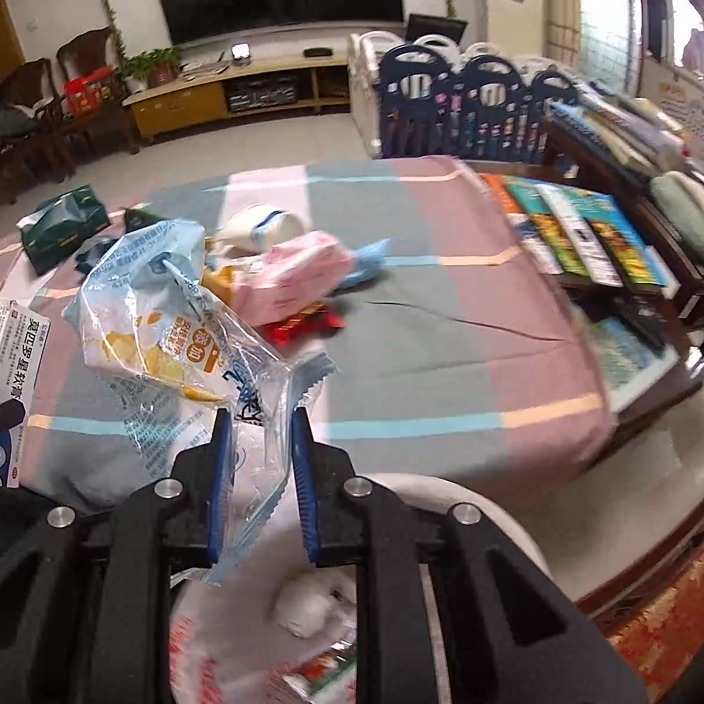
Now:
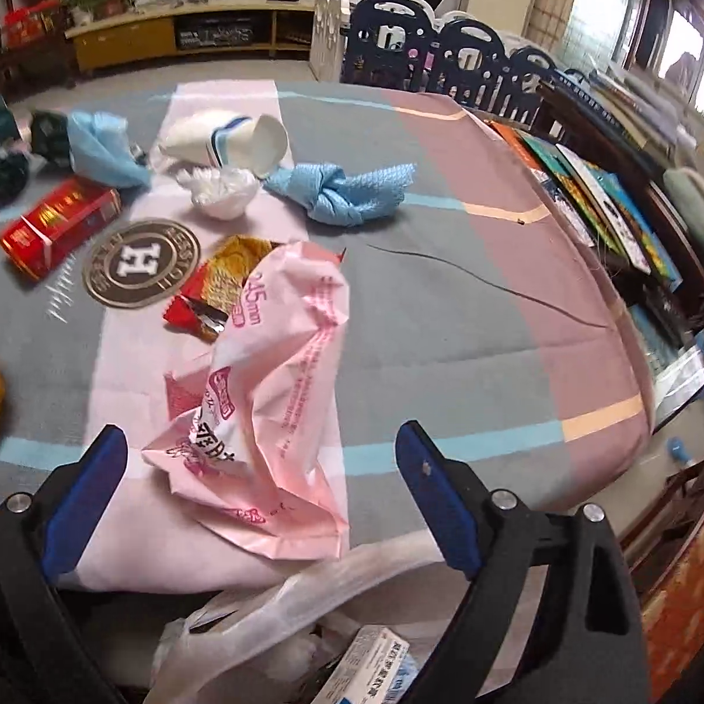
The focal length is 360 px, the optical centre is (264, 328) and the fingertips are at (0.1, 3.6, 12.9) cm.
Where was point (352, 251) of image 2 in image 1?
[345, 305]
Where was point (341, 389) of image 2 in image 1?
[331, 390]
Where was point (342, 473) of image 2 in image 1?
[329, 438]
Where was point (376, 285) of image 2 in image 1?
[360, 327]
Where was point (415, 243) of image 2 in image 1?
[393, 295]
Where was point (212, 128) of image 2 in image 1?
[254, 224]
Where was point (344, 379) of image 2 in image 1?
[333, 385]
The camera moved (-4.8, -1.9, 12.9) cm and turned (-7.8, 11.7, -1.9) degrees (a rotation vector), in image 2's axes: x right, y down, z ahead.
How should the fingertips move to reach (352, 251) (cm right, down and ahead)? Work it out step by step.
Same point in image 1: (345, 305)
Lens distortion: small
Corrected for the turn = (345, 305) rotated by (7.8, -11.7, 1.9) degrees = (272, 258)
Disparity in x = 272 − 352 = -80 px
Pixels from centre = 272 − 264 = 8 px
Depth = (focal length × move right − pixels from centre × move ahead) / disparity = (360 × (-4.8) − 8 × 12.9) / (-80) = (-1728 − 103.2) / (-80) = -1831.2 / (-80) = 22.9 cm
Right of the camera ≈ 5.8 cm
Down from the camera ≈ -5.1 cm
From the fingertips = (right, down, depth) − fingertips = (5.8, -5.1, 22.9) − (0.1, 3.6, 12.9) = (5.7, -8.7, 10.0) cm
Would the fingertips close on that exact spot? no
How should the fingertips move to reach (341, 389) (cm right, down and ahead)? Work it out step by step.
Same point in image 1: (331, 390)
Lens distortion: small
Corrected for the turn = (331, 390) rotated by (7.8, -11.7, 1.9) degrees = (255, 341)
Disparity in x = 255 − 341 = -86 px
Pixels from centre = 255 − 264 = -9 px
Depth = (focal length × move right − pixels from centre × move ahead) / disparity = (360 × (-4.8) − (-9) × 12.9) / (-86) = (-1728 − (-116.1)) / (-86) = -1611.9 / (-86) = 18.7 cm
Right of the camera = (x − centre x) × depth / focal length = (341 − 264) × 18.7 / 360 = 4.0 cm
Down from the camera = (y − centre y) × depth / focal length = (389 − 328) × 18.7 / 360 = 3.2 cm
From the fingertips = (right, down, depth) − fingertips = (4.0, 3.2, 18.7) − (0.1, 3.6, 12.9) = (3.9, -0.4, 5.8) cm
Would the fingertips close on that exact spot? no
